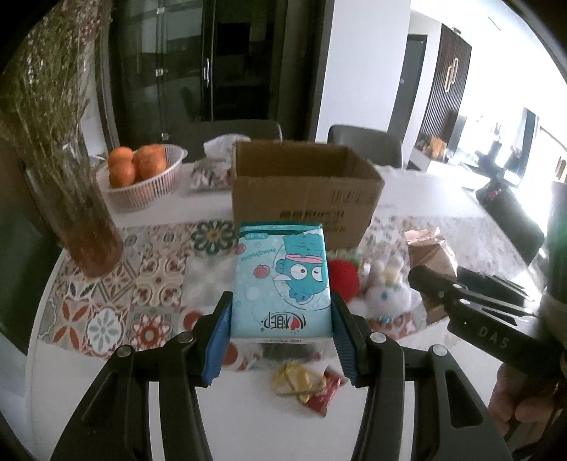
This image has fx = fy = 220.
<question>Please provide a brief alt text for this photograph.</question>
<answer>Robotic gripper above a cluttered dining table</answer>
<question>Of the two, the point at 387,349 and the white plush toy at 386,294, which is closest to the camera?</question>
<answer>the point at 387,349</answer>
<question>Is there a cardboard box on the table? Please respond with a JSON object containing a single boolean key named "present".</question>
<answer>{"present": true}</answer>
<question>What depth does the camera see the open cardboard box at 301,184 at?</question>
<answer>~28.3 cm</answer>
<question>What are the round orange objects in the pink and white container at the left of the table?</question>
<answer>They appear to be oranges or similar orange fruit.</answer>
<question>Quick one: the blue cartoon tissue pack at 282,280 or the spot at 344,277, which is farther out from the camera?</question>
<answer>the spot at 344,277</answer>
